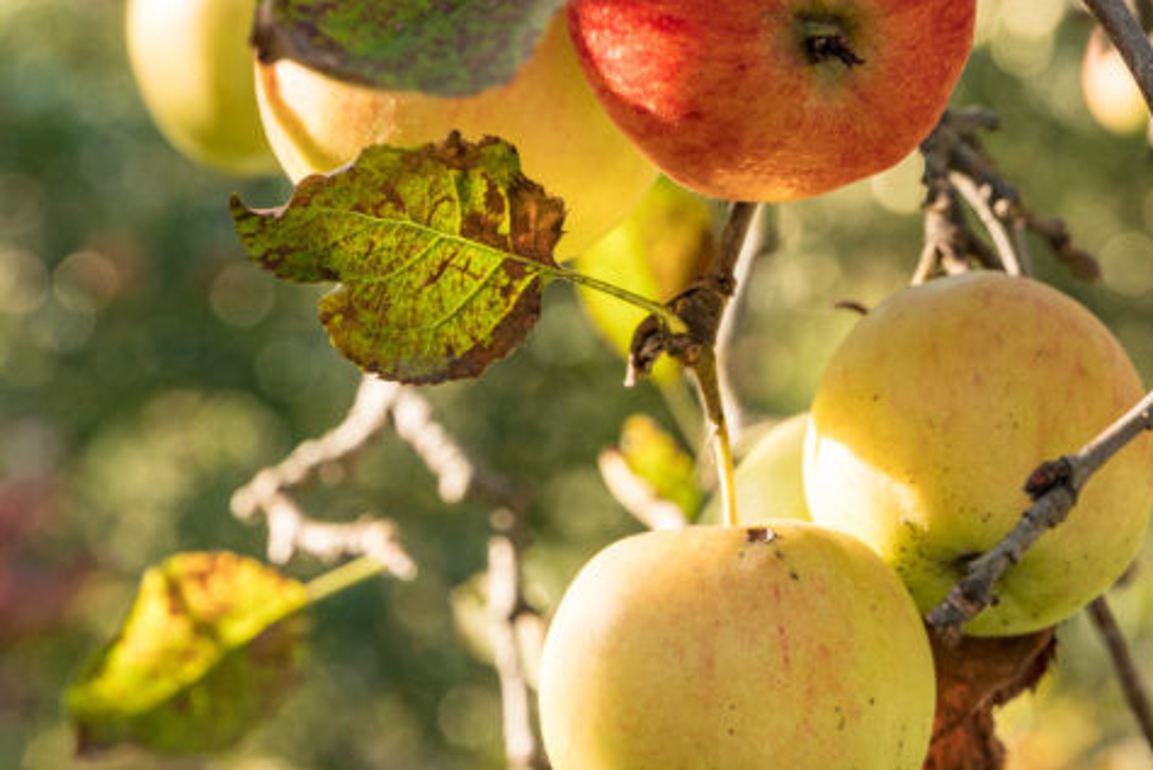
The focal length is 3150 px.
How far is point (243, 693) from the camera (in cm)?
67.0
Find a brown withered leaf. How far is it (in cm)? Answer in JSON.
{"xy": [972, 712], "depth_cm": 55.0}
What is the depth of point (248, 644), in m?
0.668
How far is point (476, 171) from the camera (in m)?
0.483
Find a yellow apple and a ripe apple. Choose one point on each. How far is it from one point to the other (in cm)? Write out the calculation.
Yellow apple: pixel (503, 108), depth ≈ 50.9 cm
Ripe apple: pixel (790, 1), depth ≈ 49.1 cm
Difference across the image ≈ 5.0 cm
Depth difference = 50.9 - 49.1 = 1.8 cm
Distance = √(difference across the image² + depth difference²) = √(5.0² + 1.8²) = 5.3 cm
